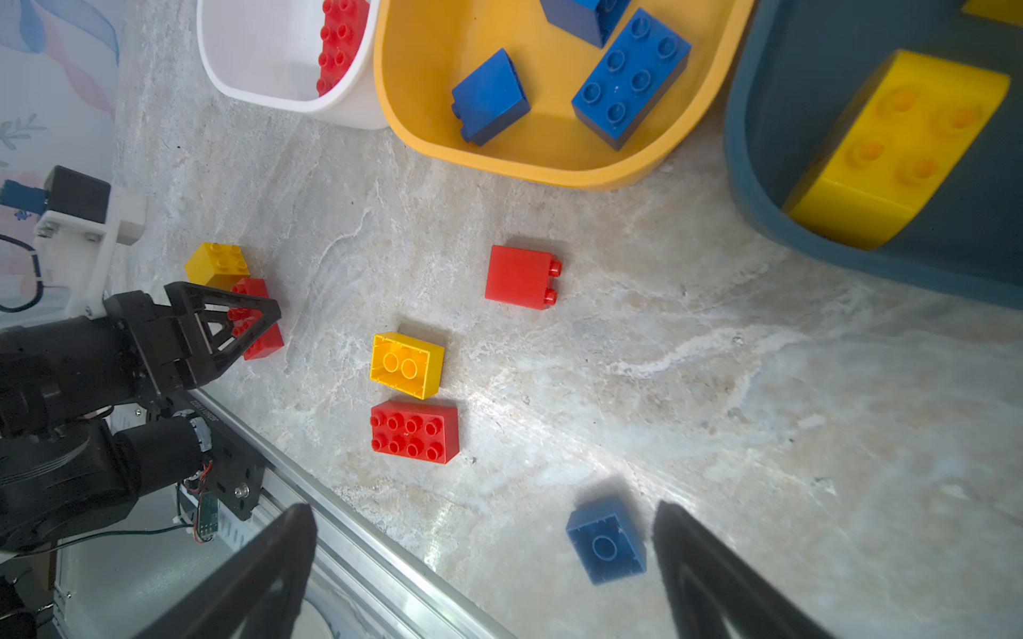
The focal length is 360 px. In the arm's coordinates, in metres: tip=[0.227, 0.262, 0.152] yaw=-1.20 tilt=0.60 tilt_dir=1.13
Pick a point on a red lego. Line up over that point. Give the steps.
Red lego: pixel (413, 429)
Spot straight below the gripper: (578, 397)
Gap right in the image ~ -0.108 m
Gap up in the image ~ -0.028 m
Image right, in the arm's axes = (cos(yaw), sin(yaw)) = (cos(-1.20), sin(-1.20)) = (0.362, -0.932)
Image up, in the arm's axes = (-sin(yaw), cos(yaw)) = (0.932, 0.362)
Move = gap right * image right + gap up * image up = -0.108 * (0.362, -0.932) + (-0.028) * (0.932, 0.362) = (-0.065, 0.091) m
Target = tip + move = (0.227, 0.262) + (-0.065, 0.091) = (0.162, 0.353) m
Distance to move = sqrt((-0.065)**2 + 0.091**2) = 0.112 m
Lined up before moving (within 0.02 m)? 0.112 >= 0.02, so no
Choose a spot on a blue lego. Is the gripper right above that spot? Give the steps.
Blue lego: pixel (644, 60)
Spot straight below the gripper: (578, 397)
Gap right in the image ~ 0.036 m
Gap up in the image ~ 0.163 m
Image right, in the arm's axes = (cos(yaw), sin(yaw)) = (cos(-1.20), sin(-1.20)) = (0.362, -0.932)
Image up, in the arm's axes = (-sin(yaw), cos(yaw)) = (0.932, 0.362)
Move = gap right * image right + gap up * image up = 0.036 * (0.362, -0.932) + 0.163 * (0.932, 0.362) = (0.165, 0.025) m
Target = tip + move = (0.227, 0.262) + (0.165, 0.025) = (0.392, 0.287) m
Distance to move = sqrt(0.165**2 + 0.025**2) = 0.167 m
Lined up (within 0.02 m)? 0.167 >= 0.02, so no
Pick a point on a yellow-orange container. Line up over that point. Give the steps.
Yellow-orange container: pixel (438, 38)
Spot straight below the gripper: (578, 397)
Gap right in the image ~ -0.076 m
Gap up in the image ~ 0.201 m
Image right, in the arm's axes = (cos(yaw), sin(yaw)) = (cos(-1.20), sin(-1.20)) = (0.362, -0.932)
Image up, in the arm's axes = (-sin(yaw), cos(yaw)) = (0.932, 0.362)
Move = gap right * image right + gap up * image up = -0.076 * (0.362, -0.932) + 0.201 * (0.932, 0.362) = (0.160, 0.144) m
Target = tip + move = (0.227, 0.262) + (0.160, 0.144) = (0.387, 0.406) m
Distance to move = sqrt(0.160**2 + 0.144**2) = 0.215 m
Lined up before moving (within 0.02 m)? 0.215 >= 0.02, so no
